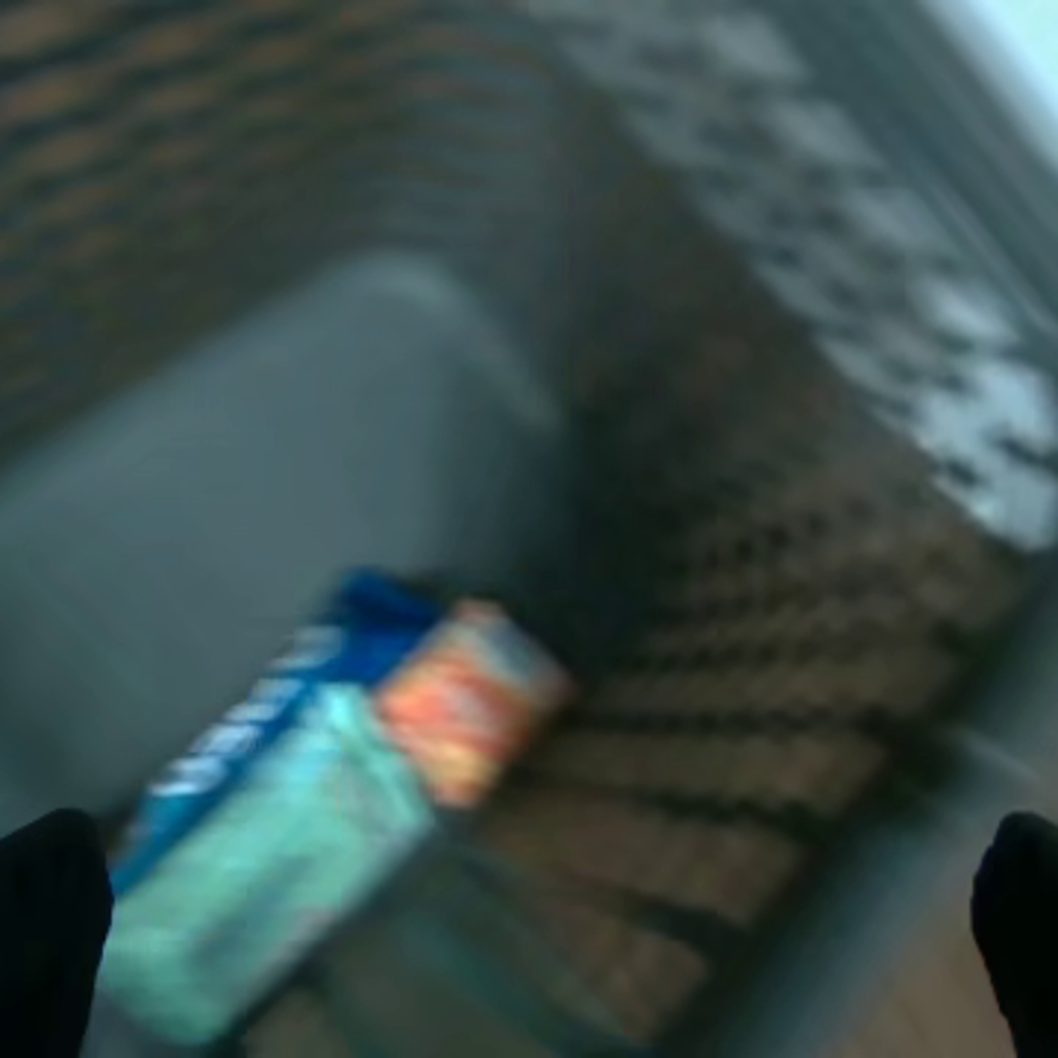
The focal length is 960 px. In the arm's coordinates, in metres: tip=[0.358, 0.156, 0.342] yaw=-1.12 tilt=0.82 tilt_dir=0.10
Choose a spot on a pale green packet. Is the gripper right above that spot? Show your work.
Pale green packet: pixel (277, 865)
Spot straight below the gripper: (261, 832)
Error right in the image ≈ 0.008 m
Error up in the image ≈ -0.012 m
Image right, in the arm's axes = (cos(yaw), sin(yaw)) = (cos(-1.12), sin(-1.12)) = (0.436, -0.900)
Image up, in the arm's axes = (-sin(yaw), cos(yaw)) = (0.900, 0.436)
Move = error right × image right + error up × image up = 0.008 × (0.436, -0.900) + (-0.012) × (0.900, 0.436) = (-0.007, -0.012) m
Target = tip + move = (0.358, 0.156) + (-0.007, -0.012) = (0.351, 0.144) m
Length of the move = √((-0.007)² + (-0.012)²) = 0.014 m
Lined up (within 0.02 m)? 0.014 < 0.02, so yes
